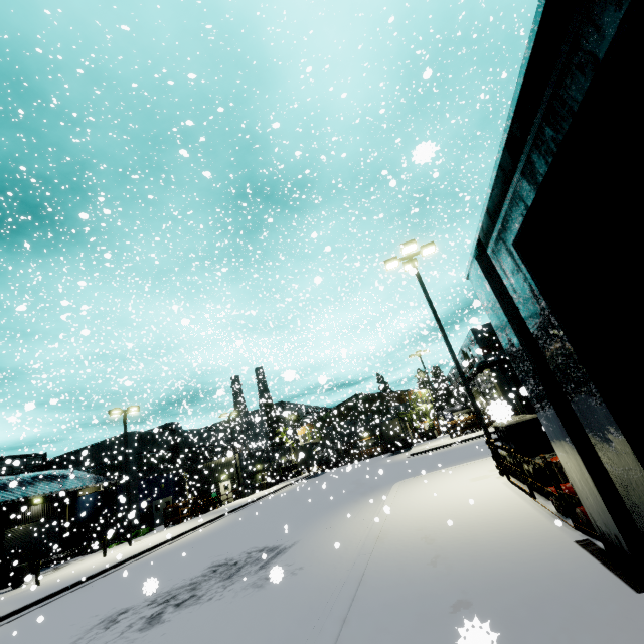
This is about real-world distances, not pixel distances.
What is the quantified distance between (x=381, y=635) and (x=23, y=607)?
17.6m

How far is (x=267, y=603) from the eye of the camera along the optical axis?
726 centimetres

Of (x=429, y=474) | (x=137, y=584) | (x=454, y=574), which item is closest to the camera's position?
(x=454, y=574)

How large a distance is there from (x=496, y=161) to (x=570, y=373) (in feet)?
9.70

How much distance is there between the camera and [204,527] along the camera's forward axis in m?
23.5

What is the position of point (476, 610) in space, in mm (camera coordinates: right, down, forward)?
(2082, 3886, 4340)

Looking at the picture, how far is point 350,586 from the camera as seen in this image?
611 centimetres

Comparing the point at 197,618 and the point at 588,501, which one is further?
the point at 197,618

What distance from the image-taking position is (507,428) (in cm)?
917

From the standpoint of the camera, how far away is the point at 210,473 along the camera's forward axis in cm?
3975

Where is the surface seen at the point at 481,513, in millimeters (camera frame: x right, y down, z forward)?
(4040, 4856, 8156)

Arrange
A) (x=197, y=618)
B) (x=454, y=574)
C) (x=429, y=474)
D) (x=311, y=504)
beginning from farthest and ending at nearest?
1. (x=311, y=504)
2. (x=429, y=474)
3. (x=197, y=618)
4. (x=454, y=574)

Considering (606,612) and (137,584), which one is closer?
(606,612)

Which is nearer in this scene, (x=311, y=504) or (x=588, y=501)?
(x=588, y=501)

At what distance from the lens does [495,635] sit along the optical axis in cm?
126

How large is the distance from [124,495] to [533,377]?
4044 cm

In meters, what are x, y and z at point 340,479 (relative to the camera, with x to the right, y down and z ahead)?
(1.70, 14.40, 29.44)

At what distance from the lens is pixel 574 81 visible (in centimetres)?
256

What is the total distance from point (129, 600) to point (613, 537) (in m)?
13.7

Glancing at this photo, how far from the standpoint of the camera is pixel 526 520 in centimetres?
686

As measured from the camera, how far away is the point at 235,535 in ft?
54.7

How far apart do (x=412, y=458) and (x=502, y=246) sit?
28679mm

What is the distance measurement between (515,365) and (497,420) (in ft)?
13.2
